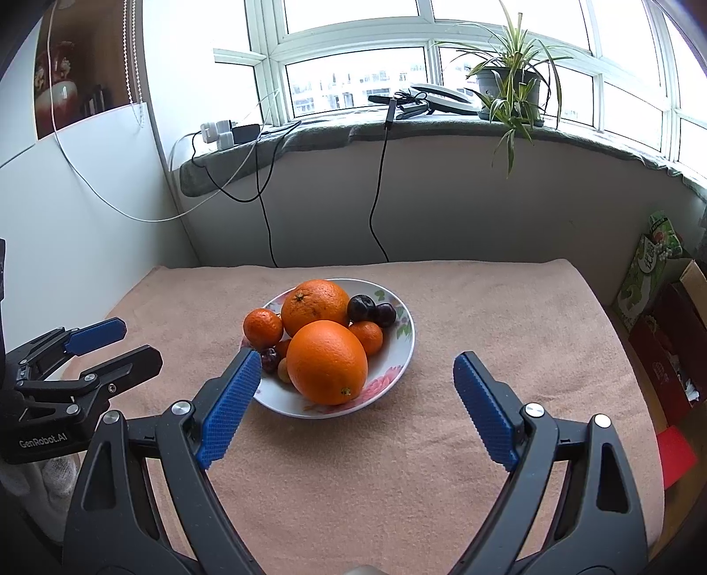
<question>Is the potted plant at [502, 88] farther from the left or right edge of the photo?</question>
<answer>left</answer>
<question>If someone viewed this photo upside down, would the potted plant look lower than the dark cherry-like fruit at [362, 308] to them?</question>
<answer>yes</answer>
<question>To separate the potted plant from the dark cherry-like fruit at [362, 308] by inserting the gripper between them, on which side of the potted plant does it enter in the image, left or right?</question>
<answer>left</answer>
